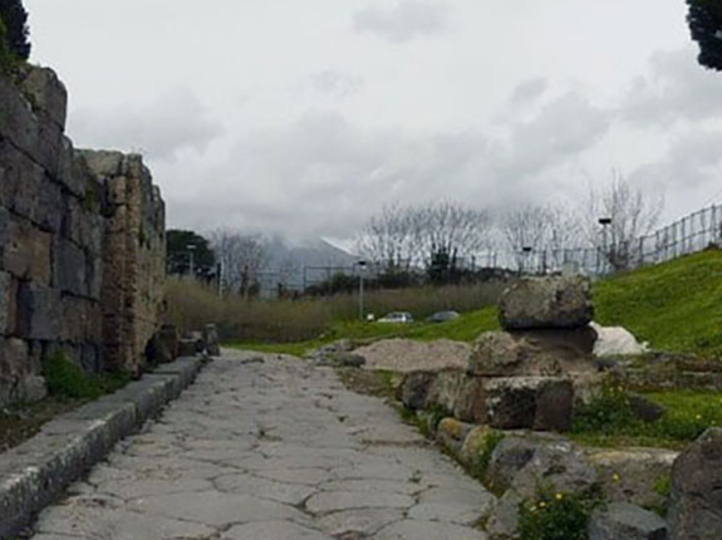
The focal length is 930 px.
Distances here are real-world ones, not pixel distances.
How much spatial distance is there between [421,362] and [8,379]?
1333 centimetres

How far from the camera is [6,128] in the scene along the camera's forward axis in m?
6.39

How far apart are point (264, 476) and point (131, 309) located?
5116 millimetres

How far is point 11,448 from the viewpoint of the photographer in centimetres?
504

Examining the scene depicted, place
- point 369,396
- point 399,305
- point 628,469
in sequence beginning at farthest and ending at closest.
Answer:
point 399,305 > point 369,396 > point 628,469

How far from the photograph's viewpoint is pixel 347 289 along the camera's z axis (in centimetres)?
3932

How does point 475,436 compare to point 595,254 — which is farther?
point 595,254

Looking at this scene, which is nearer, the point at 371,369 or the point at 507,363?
the point at 507,363

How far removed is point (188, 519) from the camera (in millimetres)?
4532

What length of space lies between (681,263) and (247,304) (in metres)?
12.7

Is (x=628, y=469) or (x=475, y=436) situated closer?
(x=628, y=469)

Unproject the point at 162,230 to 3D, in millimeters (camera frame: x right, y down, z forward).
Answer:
(-2906, -571, 13720)

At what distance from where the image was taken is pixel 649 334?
16.2 m

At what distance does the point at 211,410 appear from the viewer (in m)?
9.57

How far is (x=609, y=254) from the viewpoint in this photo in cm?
4093

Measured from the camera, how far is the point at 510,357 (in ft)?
22.0

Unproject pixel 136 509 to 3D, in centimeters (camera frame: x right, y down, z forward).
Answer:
(-115, 123, 473)

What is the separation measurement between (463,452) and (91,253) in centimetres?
491

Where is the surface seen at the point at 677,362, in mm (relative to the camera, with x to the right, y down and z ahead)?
(3899, 1143, 11469)

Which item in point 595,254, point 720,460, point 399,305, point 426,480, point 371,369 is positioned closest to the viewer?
point 720,460

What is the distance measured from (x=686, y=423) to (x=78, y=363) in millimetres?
5539

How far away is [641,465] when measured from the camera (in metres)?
4.26

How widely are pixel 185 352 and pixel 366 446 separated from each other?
9.00 meters
